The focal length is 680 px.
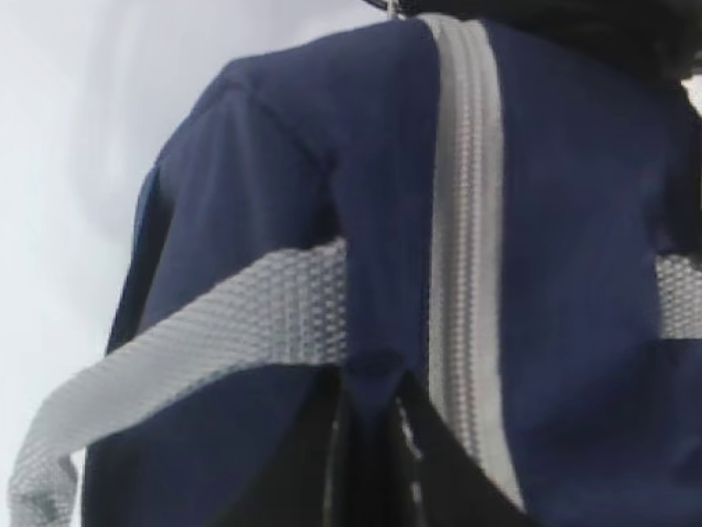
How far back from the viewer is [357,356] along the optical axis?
0.109 meters

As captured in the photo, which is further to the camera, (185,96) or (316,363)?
(185,96)

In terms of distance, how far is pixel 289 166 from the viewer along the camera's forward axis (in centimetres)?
11.4

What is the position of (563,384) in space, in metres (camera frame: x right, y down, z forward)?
(0.040, 0.022, 0.129)

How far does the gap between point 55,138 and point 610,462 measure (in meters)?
0.254

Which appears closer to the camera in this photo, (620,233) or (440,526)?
(440,526)

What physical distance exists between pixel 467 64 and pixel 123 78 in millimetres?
217

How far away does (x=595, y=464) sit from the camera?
130mm

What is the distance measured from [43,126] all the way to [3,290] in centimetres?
7.1

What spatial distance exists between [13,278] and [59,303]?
0.021 meters

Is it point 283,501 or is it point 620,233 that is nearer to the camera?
point 283,501

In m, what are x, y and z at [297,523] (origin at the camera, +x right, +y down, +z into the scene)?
(-0.006, 0.027, 0.074)

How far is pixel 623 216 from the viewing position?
132 millimetres

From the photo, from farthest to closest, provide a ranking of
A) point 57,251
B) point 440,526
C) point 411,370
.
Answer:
point 57,251, point 411,370, point 440,526

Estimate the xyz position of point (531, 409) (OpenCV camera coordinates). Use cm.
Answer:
(3.3, 2.6, 12.6)

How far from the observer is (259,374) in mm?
116

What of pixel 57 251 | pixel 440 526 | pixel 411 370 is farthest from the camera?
pixel 57 251

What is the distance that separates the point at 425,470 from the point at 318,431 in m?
0.017

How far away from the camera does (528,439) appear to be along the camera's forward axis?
0.411ft

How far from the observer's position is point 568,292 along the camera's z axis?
128 millimetres

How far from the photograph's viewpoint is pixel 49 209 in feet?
0.950

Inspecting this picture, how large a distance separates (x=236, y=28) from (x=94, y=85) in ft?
0.218

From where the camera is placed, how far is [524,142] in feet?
0.414
